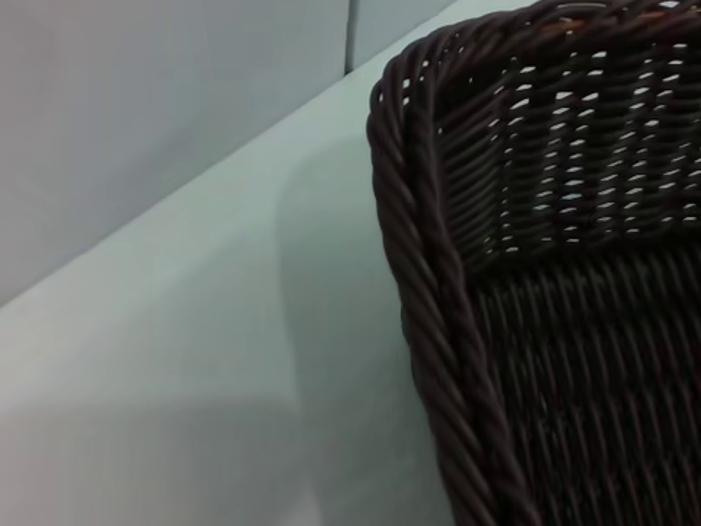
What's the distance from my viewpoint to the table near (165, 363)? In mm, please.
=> Roughly 363 mm.
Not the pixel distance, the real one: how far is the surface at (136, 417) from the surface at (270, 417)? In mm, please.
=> Roughly 53 mm.
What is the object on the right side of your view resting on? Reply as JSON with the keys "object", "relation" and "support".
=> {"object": "dark woven basket", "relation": "on", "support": "pale flat surface"}
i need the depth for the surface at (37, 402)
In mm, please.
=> Roughly 352 mm.
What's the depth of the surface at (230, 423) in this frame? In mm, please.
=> Roughly 354 mm.
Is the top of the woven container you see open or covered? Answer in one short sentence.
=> Its top is open.
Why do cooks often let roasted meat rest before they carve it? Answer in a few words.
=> So it keeps its juices
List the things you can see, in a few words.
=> Dark wicker basket, pale surface, whitish wall or panel
